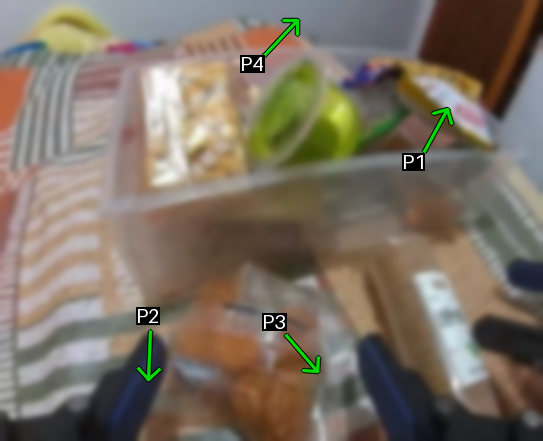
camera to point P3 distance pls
0.111 m.
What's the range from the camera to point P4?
1.506 m.
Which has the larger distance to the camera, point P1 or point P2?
Point P1.
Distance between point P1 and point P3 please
0.152 m.
